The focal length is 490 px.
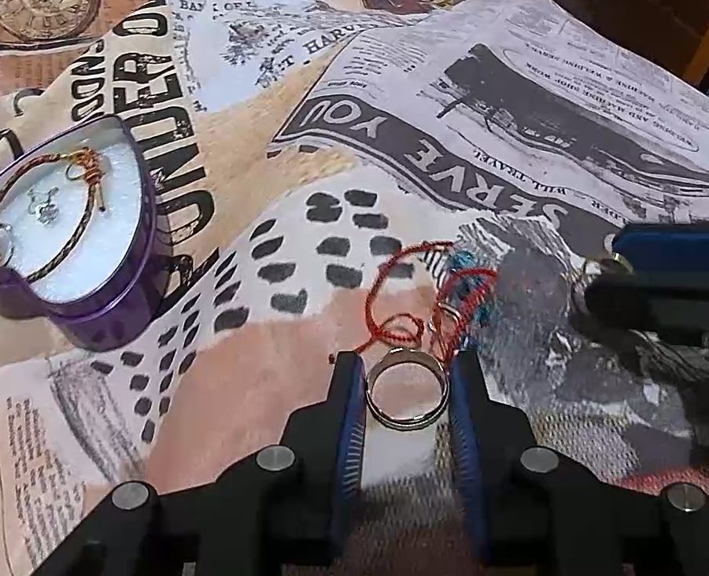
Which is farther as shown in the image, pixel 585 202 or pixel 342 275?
pixel 585 202

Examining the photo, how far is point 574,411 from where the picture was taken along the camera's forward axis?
0.11 metres

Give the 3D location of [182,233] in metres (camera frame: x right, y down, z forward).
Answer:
(-0.075, -0.022, 0.200)

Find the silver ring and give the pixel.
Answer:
(407, 399)

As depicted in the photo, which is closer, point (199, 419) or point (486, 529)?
point (486, 529)

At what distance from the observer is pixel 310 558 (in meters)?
0.07

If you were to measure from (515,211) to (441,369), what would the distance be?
0.07 m

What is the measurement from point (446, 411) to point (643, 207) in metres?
0.13

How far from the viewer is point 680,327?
98 millimetres

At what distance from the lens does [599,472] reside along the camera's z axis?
0.332ft

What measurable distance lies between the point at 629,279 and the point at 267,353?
9.8cm

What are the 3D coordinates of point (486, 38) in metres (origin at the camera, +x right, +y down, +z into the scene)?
(0.079, -0.154, 0.262)

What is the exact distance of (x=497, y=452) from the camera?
0.270 ft

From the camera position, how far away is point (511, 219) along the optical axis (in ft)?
0.53

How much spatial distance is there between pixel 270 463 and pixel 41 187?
0.17 m

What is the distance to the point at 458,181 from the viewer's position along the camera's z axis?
6.86 inches

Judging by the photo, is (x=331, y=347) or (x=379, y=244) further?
(x=379, y=244)

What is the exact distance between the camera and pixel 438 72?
22.2 centimetres
